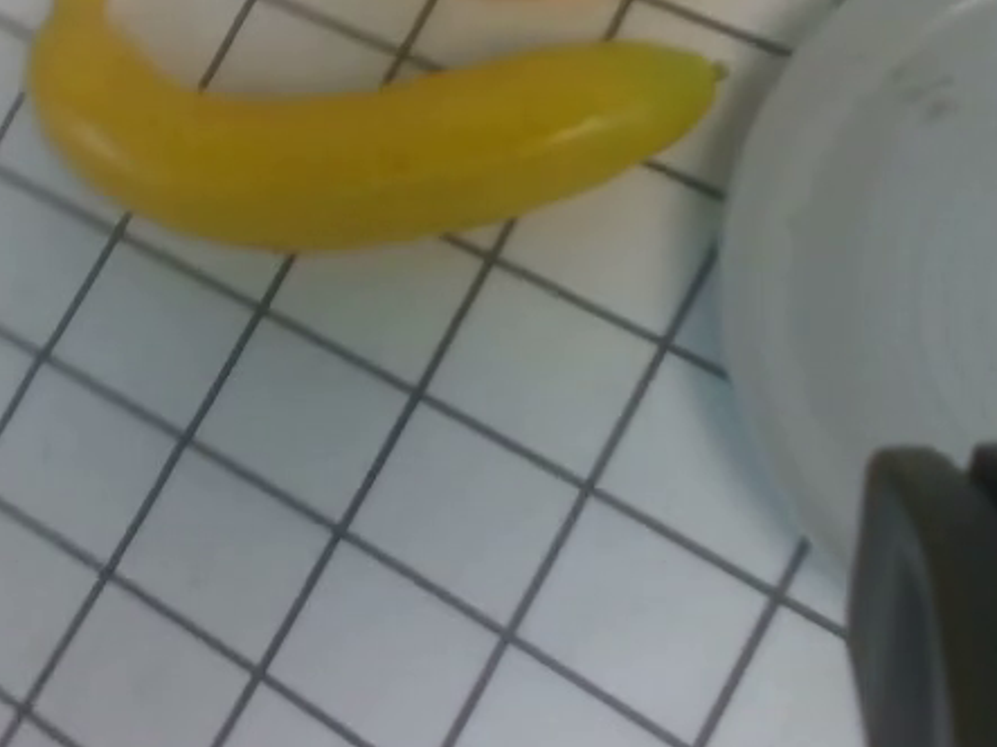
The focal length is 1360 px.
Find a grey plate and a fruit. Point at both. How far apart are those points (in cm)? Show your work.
Grey plate: at (948, 277), depth: about 31.2 cm
Fruit: at (457, 149), depth: about 31.7 cm
Gap across the image: about 11.5 cm
Depth gap = 31.7 - 31.2 = 0.5 cm
Distance = sqrt(gap across the image^2 + depth gap^2) = sqrt(11.5^2 + 0.5^2) = 11.5 cm
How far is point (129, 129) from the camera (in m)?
0.34
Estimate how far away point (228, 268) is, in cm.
36.0
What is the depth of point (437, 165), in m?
0.32
